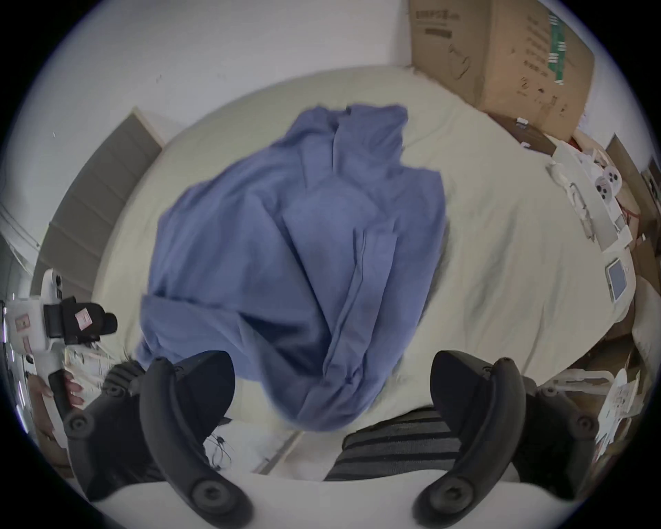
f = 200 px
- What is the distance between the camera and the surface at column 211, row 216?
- 0.282 m
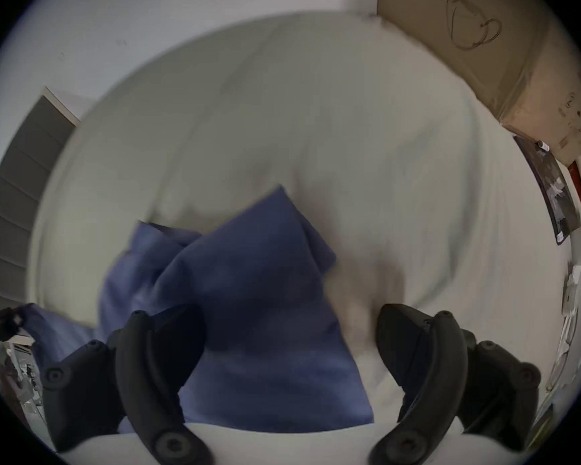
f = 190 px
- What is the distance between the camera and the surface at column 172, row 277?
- 0.086 m
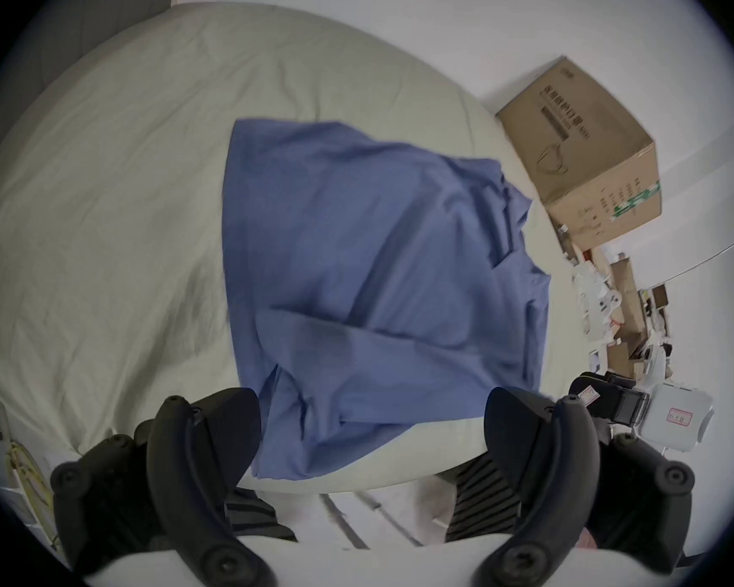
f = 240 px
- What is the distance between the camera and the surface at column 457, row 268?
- 0.293 m
